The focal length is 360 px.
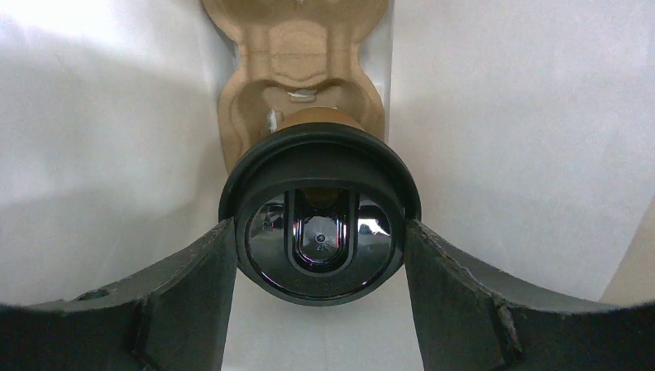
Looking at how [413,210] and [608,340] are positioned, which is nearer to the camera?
[608,340]

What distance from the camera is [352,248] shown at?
146 millimetres

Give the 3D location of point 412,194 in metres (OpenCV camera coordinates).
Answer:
(0.035, 0.004, 0.149)

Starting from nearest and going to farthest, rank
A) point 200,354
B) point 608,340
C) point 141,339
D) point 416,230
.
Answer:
point 608,340 < point 141,339 < point 200,354 < point 416,230

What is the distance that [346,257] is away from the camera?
0.147m

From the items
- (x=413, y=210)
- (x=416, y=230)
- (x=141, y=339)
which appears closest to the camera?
(x=141, y=339)

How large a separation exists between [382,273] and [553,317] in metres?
0.103

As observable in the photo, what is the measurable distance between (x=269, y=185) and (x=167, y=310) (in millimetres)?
62

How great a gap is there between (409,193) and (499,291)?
7.6cm

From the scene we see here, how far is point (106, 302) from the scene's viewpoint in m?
0.065

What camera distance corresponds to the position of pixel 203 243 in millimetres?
114

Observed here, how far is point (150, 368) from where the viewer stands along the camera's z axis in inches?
2.84

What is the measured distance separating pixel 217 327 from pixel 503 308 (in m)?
0.088

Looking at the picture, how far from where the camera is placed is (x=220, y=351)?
120 millimetres

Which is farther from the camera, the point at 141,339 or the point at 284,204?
the point at 284,204

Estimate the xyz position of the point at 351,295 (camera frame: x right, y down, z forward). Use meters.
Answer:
(0.010, 0.048, 0.156)

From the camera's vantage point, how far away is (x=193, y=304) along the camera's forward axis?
0.309 ft

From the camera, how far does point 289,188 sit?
0.131 meters

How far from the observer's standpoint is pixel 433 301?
10.8 centimetres

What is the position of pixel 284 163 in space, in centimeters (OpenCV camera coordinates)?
(-1.6, -0.8, 13.8)

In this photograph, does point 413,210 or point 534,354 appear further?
point 413,210

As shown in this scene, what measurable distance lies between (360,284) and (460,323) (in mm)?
70

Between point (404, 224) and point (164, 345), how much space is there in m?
0.096
